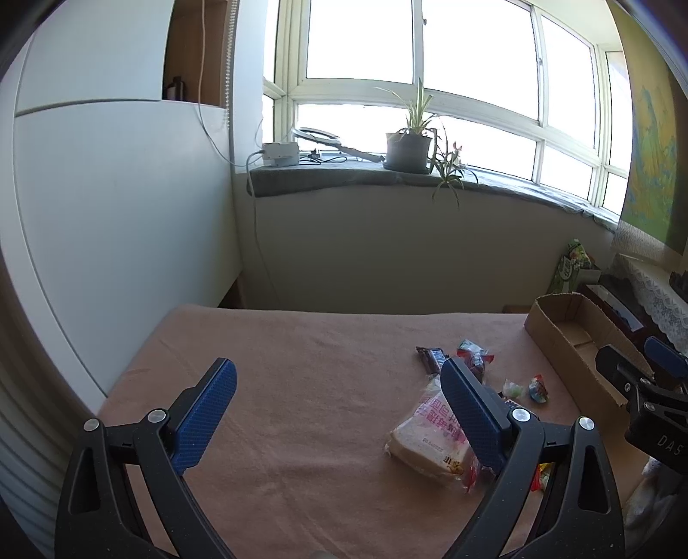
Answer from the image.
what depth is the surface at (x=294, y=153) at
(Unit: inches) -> 29.3
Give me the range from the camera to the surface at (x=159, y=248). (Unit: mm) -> 402
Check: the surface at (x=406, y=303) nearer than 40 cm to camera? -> nope
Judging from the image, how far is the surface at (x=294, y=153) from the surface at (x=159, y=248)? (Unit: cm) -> 52.0
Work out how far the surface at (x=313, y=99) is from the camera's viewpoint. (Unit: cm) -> 115.8
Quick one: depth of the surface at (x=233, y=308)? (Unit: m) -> 0.883
